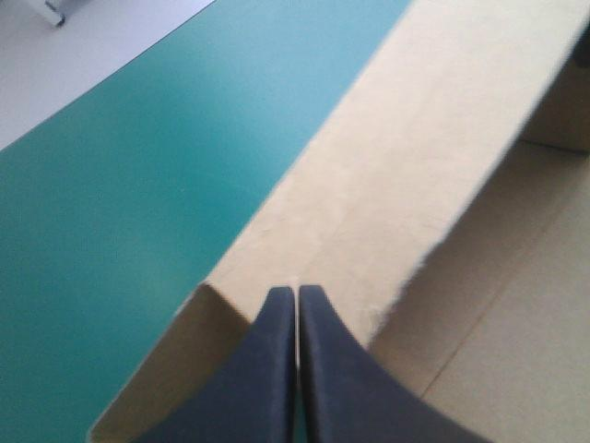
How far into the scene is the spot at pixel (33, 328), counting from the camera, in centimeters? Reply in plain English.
The depth of the spot at pixel (33, 328) is 50.7 cm.

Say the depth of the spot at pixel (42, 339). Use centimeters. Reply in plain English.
The spot at pixel (42, 339) sits 49.8 cm from the camera.

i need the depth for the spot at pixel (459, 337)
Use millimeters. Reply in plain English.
From the viewpoint of this photo, the spot at pixel (459, 337) is 370 mm away.

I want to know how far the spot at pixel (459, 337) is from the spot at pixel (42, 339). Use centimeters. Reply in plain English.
The real-world distance between the spot at pixel (459, 337) and the spot at pixel (42, 339) is approximately 42.5 cm.

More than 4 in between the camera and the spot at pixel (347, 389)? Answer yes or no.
no

